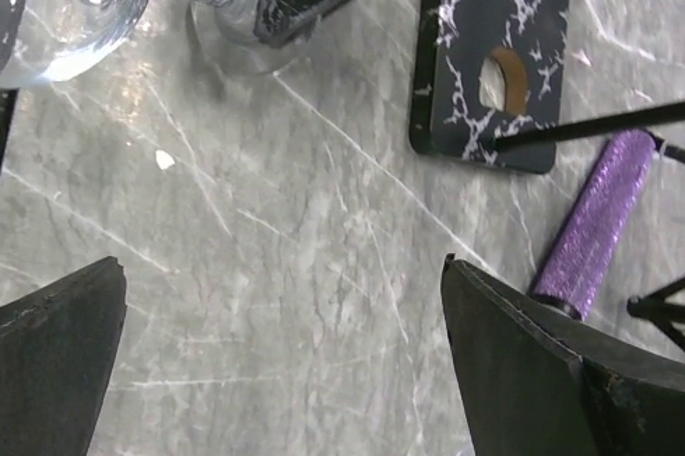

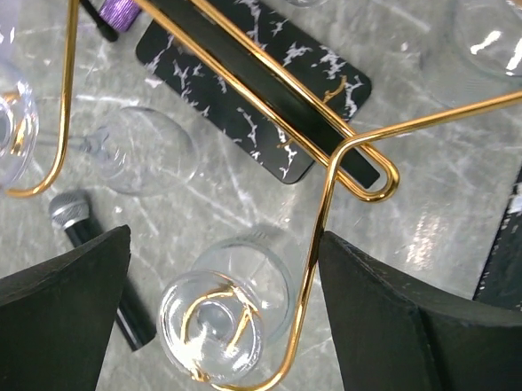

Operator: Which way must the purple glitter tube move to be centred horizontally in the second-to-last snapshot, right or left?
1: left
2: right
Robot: 1
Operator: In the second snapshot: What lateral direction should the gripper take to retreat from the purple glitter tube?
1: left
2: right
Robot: 2
